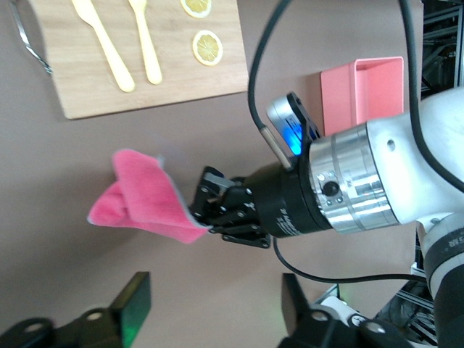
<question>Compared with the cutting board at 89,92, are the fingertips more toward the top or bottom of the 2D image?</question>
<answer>bottom</answer>
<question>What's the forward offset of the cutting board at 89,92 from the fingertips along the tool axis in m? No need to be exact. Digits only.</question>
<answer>0.26</answer>
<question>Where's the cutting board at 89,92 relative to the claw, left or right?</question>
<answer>left</answer>
